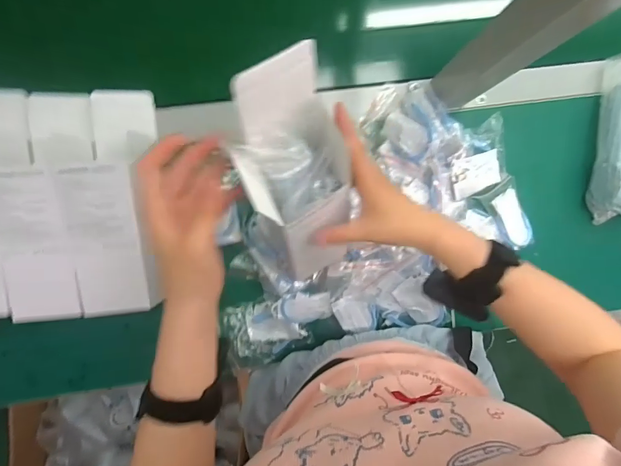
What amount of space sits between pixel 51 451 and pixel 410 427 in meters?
1.230

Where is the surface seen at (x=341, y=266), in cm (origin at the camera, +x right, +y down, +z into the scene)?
(3.7, 4.0, 44.6)

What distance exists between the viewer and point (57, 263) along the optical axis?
440 mm

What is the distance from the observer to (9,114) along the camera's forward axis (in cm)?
46.8

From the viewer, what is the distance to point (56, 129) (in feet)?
1.663

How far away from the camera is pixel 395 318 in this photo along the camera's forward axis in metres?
0.498

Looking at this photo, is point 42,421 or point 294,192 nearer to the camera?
point 294,192

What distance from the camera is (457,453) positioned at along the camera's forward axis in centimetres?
19.6

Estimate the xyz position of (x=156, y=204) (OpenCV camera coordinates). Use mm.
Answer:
(-113, -20, 296)

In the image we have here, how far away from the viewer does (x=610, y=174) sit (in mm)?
455

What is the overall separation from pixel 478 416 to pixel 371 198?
19.1 centimetres

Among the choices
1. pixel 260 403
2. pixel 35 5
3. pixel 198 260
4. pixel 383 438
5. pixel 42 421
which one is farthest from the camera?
pixel 42 421

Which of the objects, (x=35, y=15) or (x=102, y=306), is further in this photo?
(x=35, y=15)

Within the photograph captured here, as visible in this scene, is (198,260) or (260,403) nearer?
(198,260)

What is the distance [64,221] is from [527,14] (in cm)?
47.3

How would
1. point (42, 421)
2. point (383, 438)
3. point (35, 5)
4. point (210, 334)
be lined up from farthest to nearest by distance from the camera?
point (42, 421), point (35, 5), point (210, 334), point (383, 438)

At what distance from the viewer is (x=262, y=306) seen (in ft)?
1.662

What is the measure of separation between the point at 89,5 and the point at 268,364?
748mm

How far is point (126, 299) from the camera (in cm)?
46.0

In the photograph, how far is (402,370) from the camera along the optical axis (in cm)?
32.6

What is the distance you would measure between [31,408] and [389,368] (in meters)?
1.095

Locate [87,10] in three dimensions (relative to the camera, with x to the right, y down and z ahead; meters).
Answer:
(-0.414, -0.413, 0.780)

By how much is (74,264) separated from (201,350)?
21.6 centimetres
